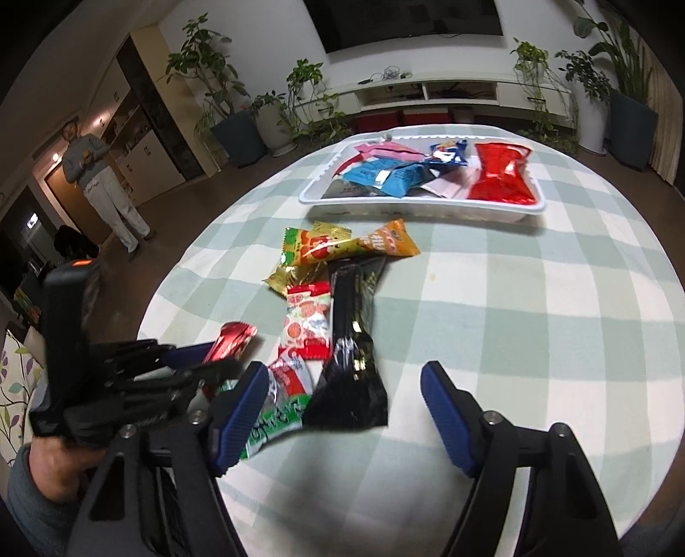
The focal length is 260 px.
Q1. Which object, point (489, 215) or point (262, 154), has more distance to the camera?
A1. point (262, 154)

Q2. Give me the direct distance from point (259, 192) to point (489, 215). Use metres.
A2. 0.375 m

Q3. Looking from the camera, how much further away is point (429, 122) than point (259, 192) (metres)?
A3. 1.089 m

